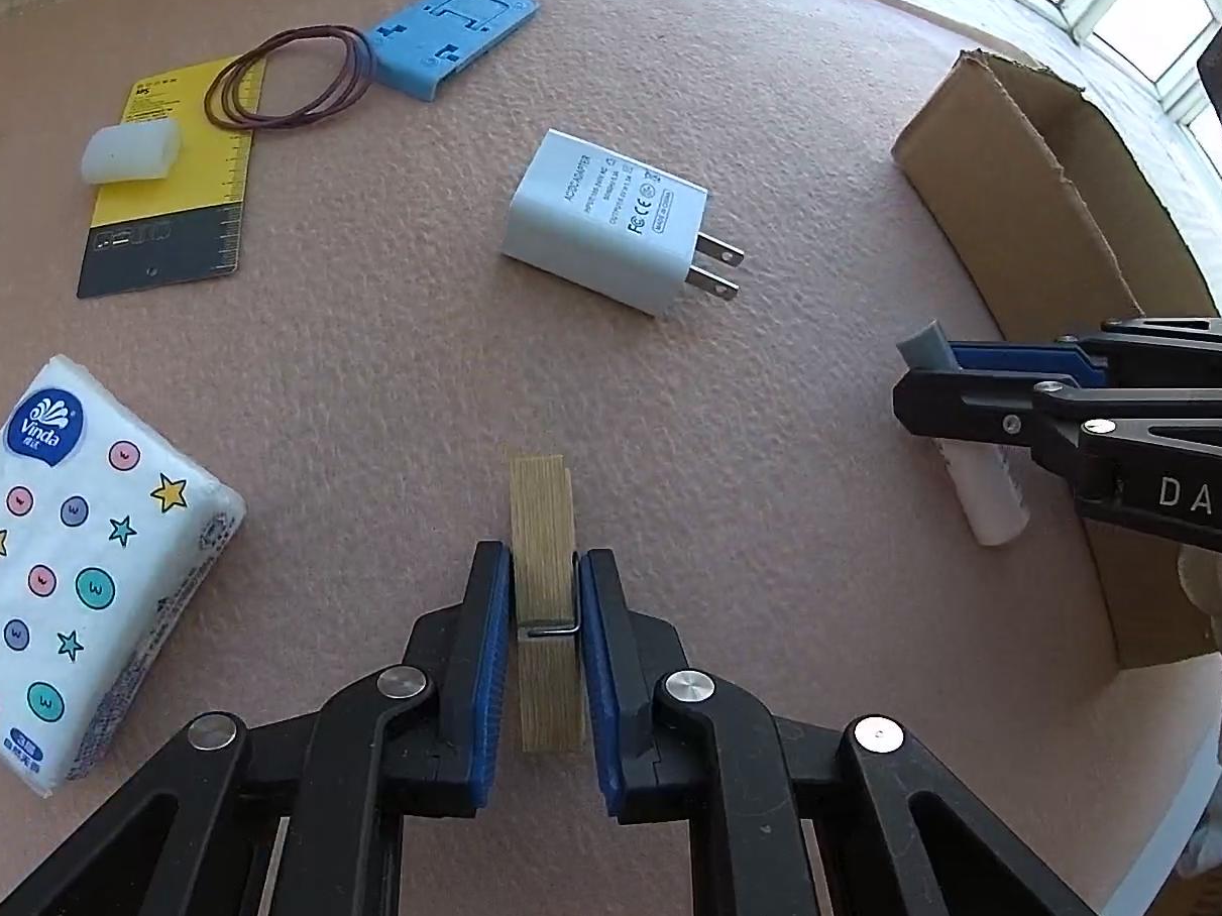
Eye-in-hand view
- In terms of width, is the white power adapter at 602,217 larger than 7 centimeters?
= no
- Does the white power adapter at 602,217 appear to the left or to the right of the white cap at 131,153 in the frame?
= right
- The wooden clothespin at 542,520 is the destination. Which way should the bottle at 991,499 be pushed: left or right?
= left
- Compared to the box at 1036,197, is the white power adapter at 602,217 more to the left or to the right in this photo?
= left
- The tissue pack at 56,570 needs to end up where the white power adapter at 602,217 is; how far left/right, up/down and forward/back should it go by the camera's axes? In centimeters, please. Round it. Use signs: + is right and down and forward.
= +10, -7, +6
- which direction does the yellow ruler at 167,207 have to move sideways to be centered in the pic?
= right
